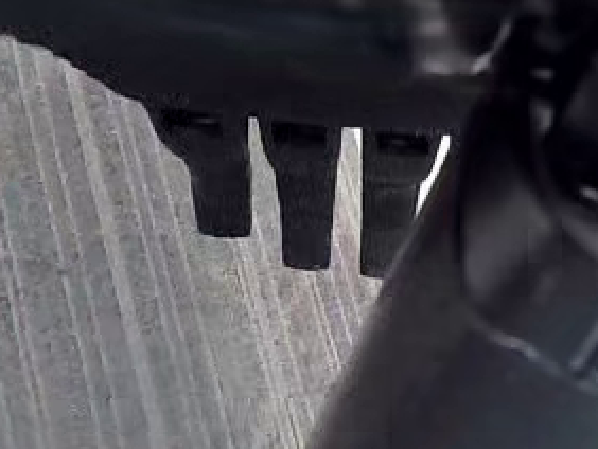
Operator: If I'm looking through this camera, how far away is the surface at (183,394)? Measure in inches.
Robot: 25 in
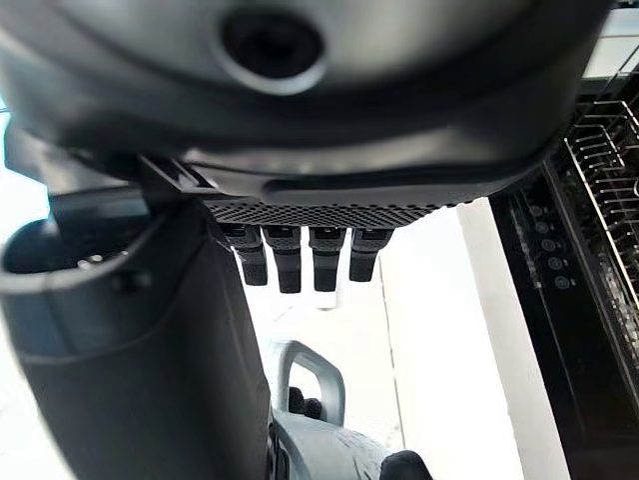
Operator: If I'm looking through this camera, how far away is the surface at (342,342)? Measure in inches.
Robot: 25 in
